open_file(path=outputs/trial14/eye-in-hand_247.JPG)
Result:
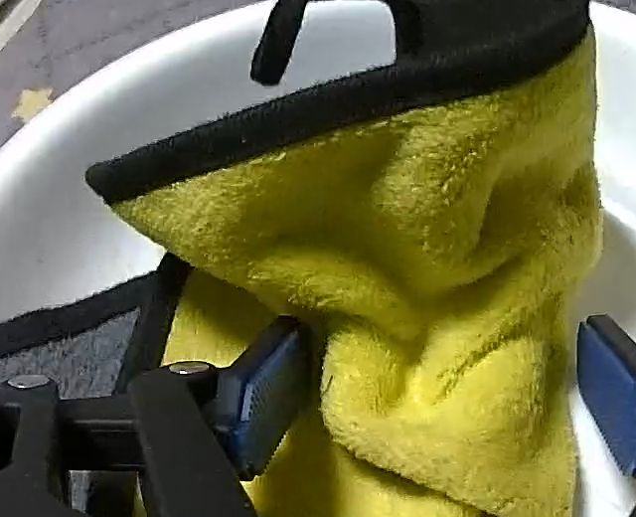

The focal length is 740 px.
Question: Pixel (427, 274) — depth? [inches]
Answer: 5.1 in

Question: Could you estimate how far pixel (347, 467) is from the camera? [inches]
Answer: 5.3 in

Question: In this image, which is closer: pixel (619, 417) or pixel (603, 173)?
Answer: pixel (619, 417)

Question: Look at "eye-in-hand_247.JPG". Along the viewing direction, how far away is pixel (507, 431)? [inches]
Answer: 5.0 in

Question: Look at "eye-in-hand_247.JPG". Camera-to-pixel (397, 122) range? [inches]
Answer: 4.6 in

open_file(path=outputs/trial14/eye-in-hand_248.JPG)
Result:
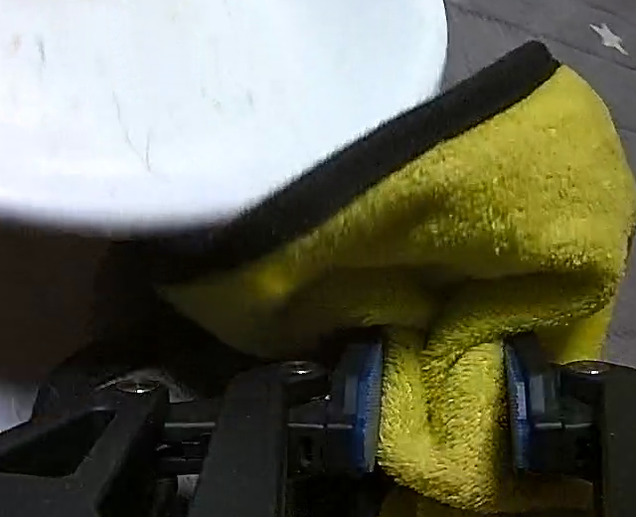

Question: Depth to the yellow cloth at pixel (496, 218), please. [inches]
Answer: 4.4 in

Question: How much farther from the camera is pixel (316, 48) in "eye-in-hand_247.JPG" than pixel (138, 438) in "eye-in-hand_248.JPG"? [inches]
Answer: 5.7 in

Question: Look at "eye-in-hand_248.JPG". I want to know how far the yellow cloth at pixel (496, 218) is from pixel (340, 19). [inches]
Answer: 5.3 in

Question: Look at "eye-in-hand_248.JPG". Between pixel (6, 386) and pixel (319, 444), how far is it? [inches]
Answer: 3.2 in

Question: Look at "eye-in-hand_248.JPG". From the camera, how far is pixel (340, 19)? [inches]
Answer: 8.9 in

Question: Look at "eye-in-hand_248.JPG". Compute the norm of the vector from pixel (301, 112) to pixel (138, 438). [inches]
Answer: 5.5 in

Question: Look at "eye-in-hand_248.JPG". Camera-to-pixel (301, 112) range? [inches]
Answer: 8.2 in

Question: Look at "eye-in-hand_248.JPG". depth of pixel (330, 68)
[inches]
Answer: 8.6 in

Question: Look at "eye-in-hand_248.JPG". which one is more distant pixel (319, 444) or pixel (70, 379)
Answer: pixel (70, 379)

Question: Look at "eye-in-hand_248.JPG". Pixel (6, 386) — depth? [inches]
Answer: 5.6 in

